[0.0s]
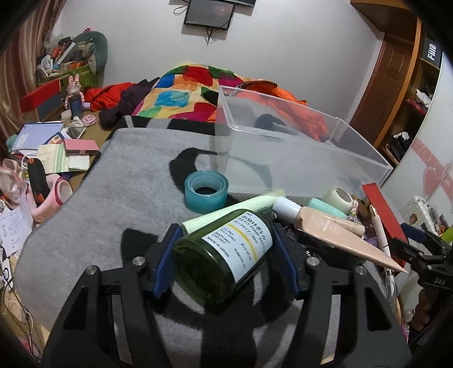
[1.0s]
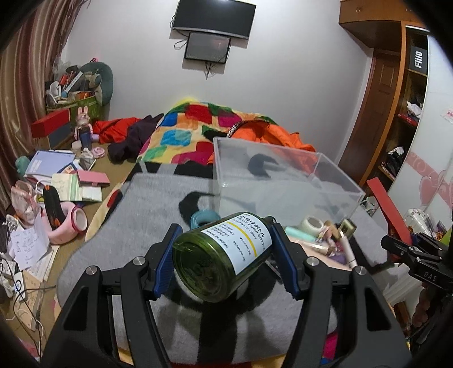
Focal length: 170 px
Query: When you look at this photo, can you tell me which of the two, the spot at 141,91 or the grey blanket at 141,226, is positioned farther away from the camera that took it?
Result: The spot at 141,91 is deeper.
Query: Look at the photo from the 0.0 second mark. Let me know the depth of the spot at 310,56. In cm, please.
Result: I'd estimate 135.9 centimetres.
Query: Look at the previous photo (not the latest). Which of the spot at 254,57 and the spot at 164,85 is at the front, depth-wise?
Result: The spot at 164,85 is closer to the camera.
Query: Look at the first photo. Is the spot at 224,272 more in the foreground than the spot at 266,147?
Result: yes
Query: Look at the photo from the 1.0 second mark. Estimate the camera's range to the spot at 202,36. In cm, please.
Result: The depth is 117.2 centimetres.
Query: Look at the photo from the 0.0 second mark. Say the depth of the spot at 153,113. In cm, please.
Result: It's about 50.0 centimetres away.
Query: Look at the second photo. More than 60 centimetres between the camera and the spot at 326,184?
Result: no
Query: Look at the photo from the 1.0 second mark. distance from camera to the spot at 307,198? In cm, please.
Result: Roughly 22.6 centimetres from the viewpoint.
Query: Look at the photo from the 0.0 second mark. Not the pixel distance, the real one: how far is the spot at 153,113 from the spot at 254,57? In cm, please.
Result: Estimated: 143.9 centimetres.
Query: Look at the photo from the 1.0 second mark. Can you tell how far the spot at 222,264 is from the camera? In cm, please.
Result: Roughly 7.1 centimetres.
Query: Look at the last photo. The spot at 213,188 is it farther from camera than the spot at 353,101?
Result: no
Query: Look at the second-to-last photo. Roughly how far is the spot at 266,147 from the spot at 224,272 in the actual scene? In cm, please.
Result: About 10.6 centimetres apart.
